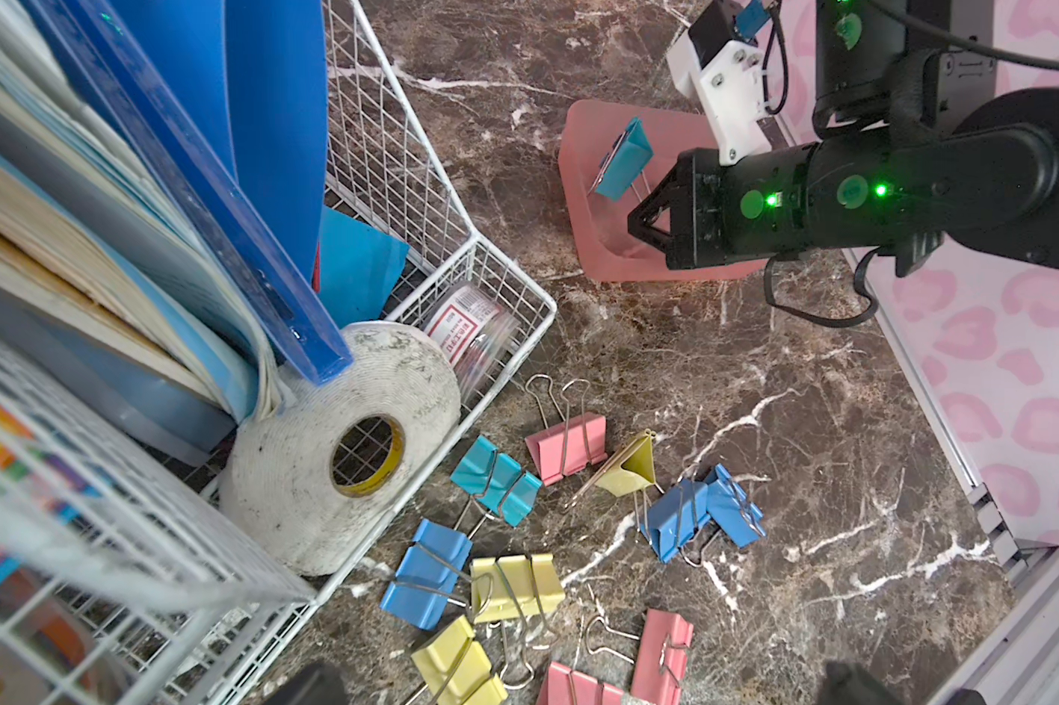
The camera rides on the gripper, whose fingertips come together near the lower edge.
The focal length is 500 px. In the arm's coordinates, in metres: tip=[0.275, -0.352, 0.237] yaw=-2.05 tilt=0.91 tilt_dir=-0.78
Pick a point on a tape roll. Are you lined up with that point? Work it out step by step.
Tape roll: pixel (306, 516)
Going straight down, the gripper lands at: (444, 643)
Error right in the image ~ -0.072 m
Error up in the image ~ 0.052 m
Image right, in the arm's axes = (cos(yaw), sin(yaw)) = (cos(-2.05), sin(-2.05)) = (-0.461, -0.887)
Image up, in the arm's axes = (-sin(yaw), cos(yaw)) = (0.887, -0.461)
Move = error right * image right + error up * image up = -0.072 * (-0.461, -0.887) + 0.052 * (0.887, -0.461) = (0.079, 0.040) m
Target = tip + move = (0.275, -0.352) + (0.079, 0.040) = (0.354, -0.312) m
Distance to move = sqrt(0.079**2 + 0.040**2) = 0.089 m
Lined up (within 0.02 m)? 0.089 >= 0.02, so no
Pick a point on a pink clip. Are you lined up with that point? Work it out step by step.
Pink clip: pixel (570, 691)
Going straight down, the gripper lands at: (444, 643)
Error right in the image ~ 0.075 m
Error up in the image ~ -0.025 m
Image right, in the arm's axes = (cos(yaw), sin(yaw)) = (cos(-2.05), sin(-2.05)) = (-0.461, -0.887)
Image up, in the arm's axes = (-sin(yaw), cos(yaw)) = (0.887, -0.461)
Move = error right * image right + error up * image up = 0.075 * (-0.461, -0.887) + (-0.025) * (0.887, -0.461) = (-0.057, -0.055) m
Target = tip + move = (0.275, -0.352) + (-0.057, -0.055) = (0.218, -0.407) m
Distance to move = sqrt((-0.057)**2 + (-0.055)**2) = 0.079 m
Lined up (within 0.02 m)? 0.079 >= 0.02, so no
